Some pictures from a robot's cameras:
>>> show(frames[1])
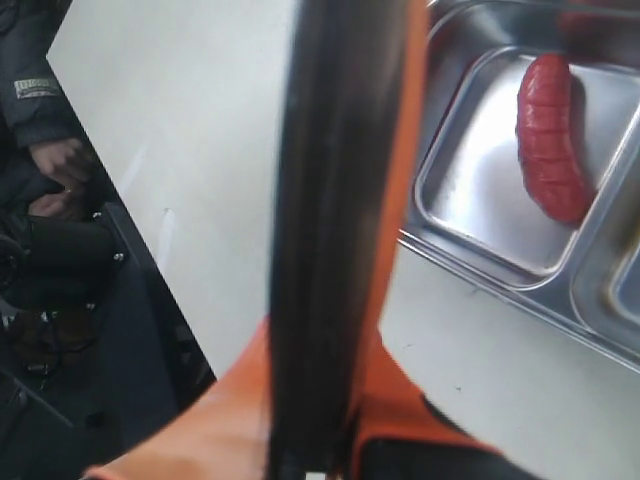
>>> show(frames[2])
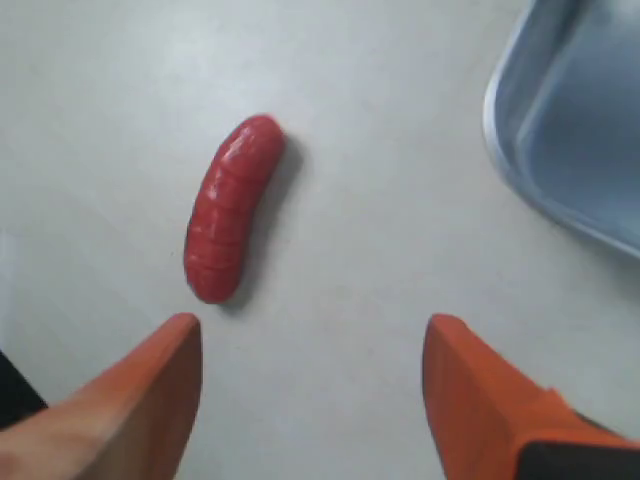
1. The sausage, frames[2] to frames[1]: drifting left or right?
Right.
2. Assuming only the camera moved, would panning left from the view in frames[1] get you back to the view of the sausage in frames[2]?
No.
